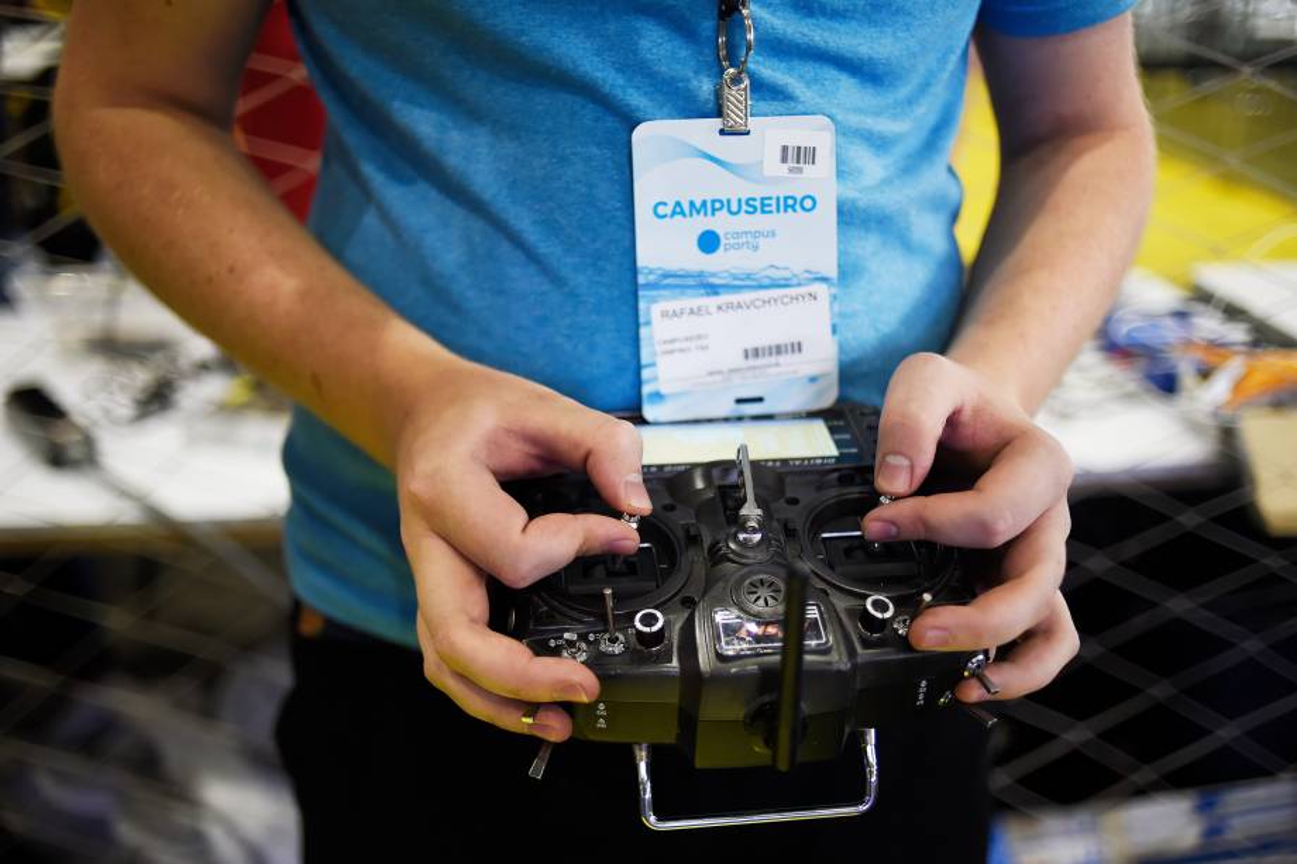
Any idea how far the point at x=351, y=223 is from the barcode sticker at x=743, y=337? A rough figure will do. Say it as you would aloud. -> One hundred seventy-seven millimetres
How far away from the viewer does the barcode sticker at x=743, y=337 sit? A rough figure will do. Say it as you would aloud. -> Six hundred seventy millimetres
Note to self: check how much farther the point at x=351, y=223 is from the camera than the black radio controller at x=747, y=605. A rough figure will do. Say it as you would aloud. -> One hundred millimetres
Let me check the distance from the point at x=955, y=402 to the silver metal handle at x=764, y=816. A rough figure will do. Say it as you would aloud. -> One hundred seventy millimetres
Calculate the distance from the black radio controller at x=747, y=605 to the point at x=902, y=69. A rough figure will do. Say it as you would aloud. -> Two hundred thirty-eight millimetres
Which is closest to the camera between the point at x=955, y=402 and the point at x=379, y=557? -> The point at x=955, y=402
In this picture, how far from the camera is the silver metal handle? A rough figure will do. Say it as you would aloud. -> Five hundred sixty-seven millimetres
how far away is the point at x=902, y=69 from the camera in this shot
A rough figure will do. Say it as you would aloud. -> Six hundred forty-six millimetres
